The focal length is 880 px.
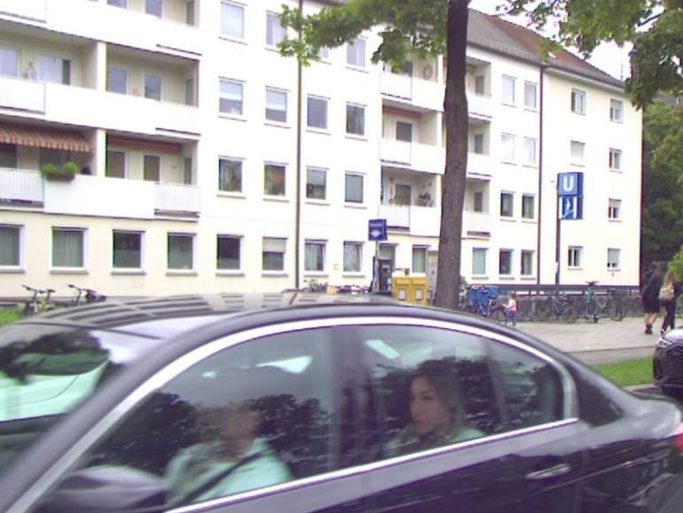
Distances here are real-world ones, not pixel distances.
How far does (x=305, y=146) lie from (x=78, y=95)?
10.1 metres

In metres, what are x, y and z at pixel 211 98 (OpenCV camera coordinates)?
(-4.95, -5.75, 33.46)

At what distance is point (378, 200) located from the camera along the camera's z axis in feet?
129

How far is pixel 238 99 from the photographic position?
34445mm

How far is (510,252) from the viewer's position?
46.8 m

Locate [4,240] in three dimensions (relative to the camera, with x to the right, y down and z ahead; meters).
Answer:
(-10.97, -0.50, 28.60)

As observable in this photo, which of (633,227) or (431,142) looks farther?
(633,227)

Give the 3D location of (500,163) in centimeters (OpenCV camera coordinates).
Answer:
(820, -464, 4541)

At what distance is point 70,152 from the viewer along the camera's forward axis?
31078 millimetres

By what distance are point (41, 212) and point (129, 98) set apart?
5054mm

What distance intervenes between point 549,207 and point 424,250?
390 inches

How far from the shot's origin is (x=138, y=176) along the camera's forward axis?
32762 millimetres

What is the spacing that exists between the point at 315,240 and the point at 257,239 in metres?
3.10

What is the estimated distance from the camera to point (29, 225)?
28.7 meters

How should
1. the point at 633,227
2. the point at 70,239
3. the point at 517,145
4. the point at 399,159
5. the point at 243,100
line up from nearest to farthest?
the point at 70,239 → the point at 243,100 → the point at 399,159 → the point at 517,145 → the point at 633,227

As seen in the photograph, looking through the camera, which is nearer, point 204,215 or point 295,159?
point 204,215

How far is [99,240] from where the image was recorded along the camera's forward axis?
30.3m

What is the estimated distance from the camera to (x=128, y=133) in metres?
32.1

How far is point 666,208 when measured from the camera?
61.1 m

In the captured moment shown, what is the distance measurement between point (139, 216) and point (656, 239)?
39.9 m

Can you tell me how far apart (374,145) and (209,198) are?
9.15 m

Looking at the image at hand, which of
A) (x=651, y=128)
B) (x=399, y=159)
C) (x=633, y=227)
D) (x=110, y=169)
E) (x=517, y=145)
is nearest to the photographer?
(x=110, y=169)

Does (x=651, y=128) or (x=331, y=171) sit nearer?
(x=331, y=171)
